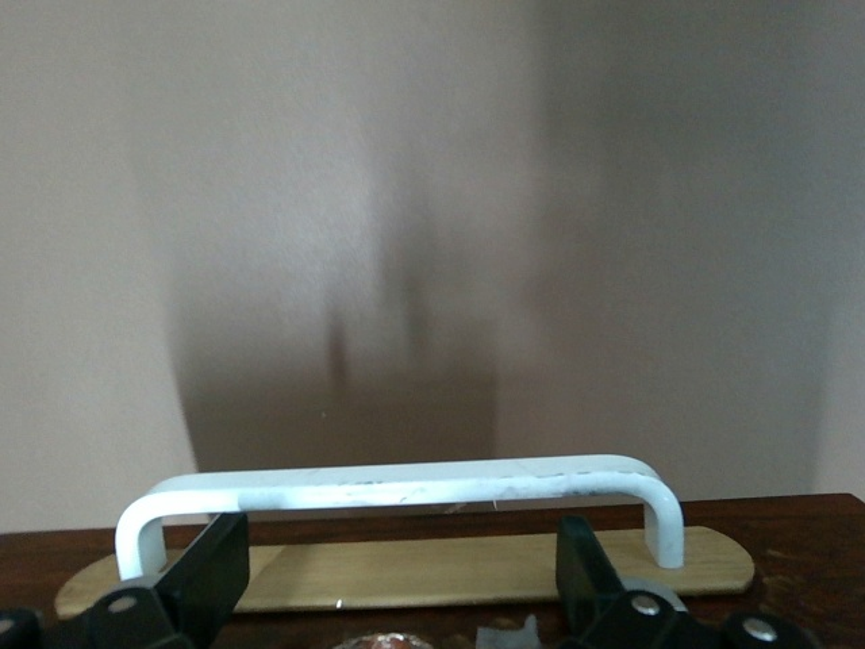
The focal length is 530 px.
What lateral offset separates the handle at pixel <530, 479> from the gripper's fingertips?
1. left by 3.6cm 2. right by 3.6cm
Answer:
2. right by 3.6cm
